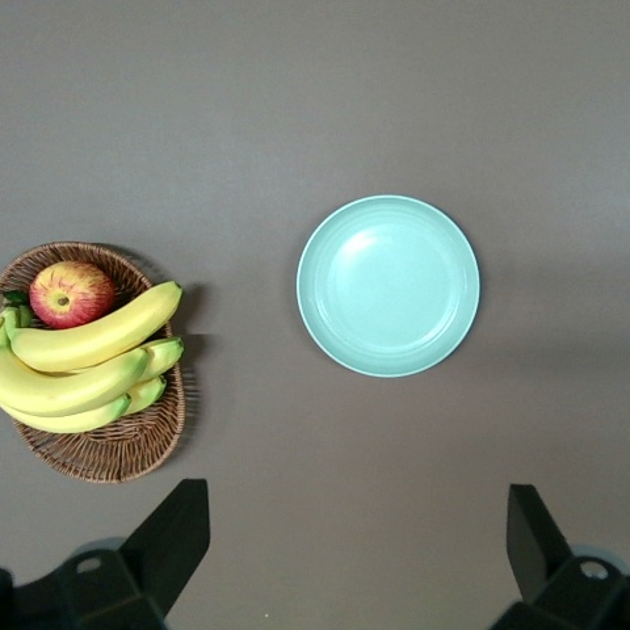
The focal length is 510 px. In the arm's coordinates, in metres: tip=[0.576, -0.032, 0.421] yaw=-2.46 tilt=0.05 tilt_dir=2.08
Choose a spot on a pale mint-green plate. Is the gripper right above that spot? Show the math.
Pale mint-green plate: at (389, 278)
Spot straight below the gripper: (385, 323)
Offset right in the picture ~ 0.005 m
Offset up in the picture ~ 0.051 m
Picture right, in the arm's axes = (cos(yaw), sin(yaw)) = (cos(-2.46), sin(-2.46)) = (-0.777, -0.630)
Picture up, in the arm's axes = (-sin(yaw), cos(yaw)) = (0.630, -0.777)
Move = offset right * picture right + offset up * picture up = 0.005 * (-0.777, -0.630) + 0.051 * (0.630, -0.777) = (0.028, -0.043) m
Goal = tip + move = (0.576, -0.032) + (0.028, -0.043) = (0.604, -0.075) m
Distance to move = sqrt(0.028**2 + (-0.043)**2) = 0.051 m
Lined up (within 0.02 m)? 0.051 >= 0.02, so no
